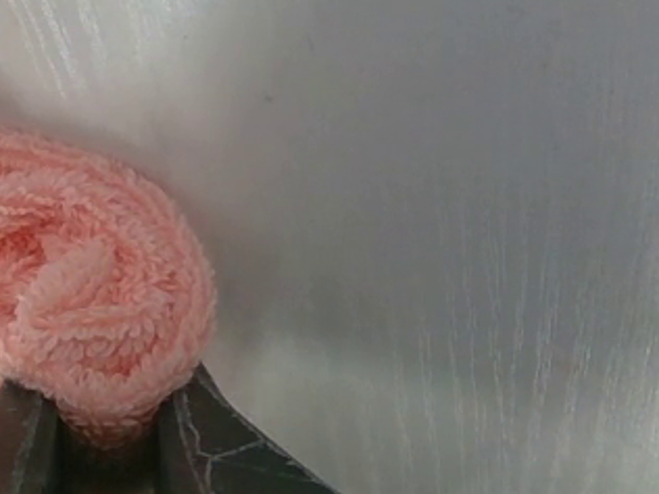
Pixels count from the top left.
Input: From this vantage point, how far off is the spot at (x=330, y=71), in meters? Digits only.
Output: 0.112
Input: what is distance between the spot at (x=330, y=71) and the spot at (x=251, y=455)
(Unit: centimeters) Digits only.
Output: 4.7
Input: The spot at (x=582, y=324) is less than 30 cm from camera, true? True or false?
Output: true
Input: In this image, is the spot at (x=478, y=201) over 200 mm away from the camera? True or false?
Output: false
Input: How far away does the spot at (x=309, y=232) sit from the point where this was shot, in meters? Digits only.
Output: 0.132
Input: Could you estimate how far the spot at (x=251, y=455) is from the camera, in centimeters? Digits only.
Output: 9.3
